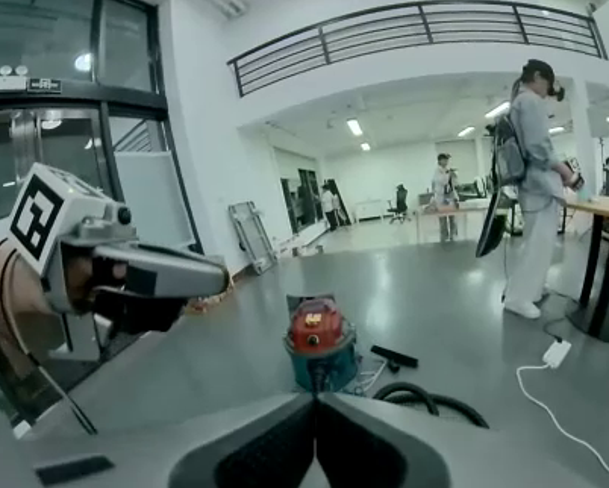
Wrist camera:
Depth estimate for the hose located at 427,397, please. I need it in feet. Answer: about 2.3 feet
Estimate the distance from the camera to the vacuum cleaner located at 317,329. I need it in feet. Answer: about 2.8 feet
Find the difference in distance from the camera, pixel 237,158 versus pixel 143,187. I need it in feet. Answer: about 4.0 feet
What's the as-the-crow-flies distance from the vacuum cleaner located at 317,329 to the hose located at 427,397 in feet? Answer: about 1.7 feet
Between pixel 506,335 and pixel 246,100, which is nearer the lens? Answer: pixel 506,335
